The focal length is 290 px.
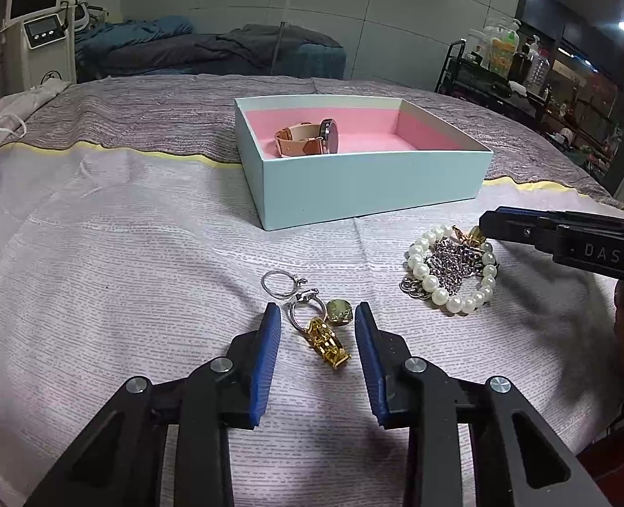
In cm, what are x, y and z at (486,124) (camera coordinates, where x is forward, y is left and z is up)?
(42.5, -32.5, 23.4)

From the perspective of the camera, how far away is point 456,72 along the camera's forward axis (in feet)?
2.292

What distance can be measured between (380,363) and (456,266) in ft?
0.365

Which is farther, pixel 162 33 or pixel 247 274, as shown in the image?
pixel 162 33

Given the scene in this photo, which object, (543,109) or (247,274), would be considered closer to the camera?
(247,274)

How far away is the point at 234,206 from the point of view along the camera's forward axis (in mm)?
190

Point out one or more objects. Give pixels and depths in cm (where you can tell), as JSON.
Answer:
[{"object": "pink-lined teal box", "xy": [364, 186], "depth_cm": 18.1}, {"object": "round-beaded pearl bracelet", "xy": [440, 296]}, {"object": "gold chain charm", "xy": [327, 342]}]

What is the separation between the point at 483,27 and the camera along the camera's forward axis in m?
0.867

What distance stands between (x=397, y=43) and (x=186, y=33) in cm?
135.8

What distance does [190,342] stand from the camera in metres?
0.112

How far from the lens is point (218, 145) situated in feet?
0.847

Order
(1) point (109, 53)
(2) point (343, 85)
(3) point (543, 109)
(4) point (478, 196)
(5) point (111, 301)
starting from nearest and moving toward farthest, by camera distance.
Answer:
(5) point (111, 301) → (4) point (478, 196) → (2) point (343, 85) → (3) point (543, 109) → (1) point (109, 53)

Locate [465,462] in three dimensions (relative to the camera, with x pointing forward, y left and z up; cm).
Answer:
(8.3, -6.2, -8.8)

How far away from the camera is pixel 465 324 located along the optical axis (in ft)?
0.460

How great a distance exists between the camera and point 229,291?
0.445ft

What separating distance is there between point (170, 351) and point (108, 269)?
0.064 m

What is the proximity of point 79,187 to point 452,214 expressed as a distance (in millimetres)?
303

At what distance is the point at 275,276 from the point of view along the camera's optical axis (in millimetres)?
152
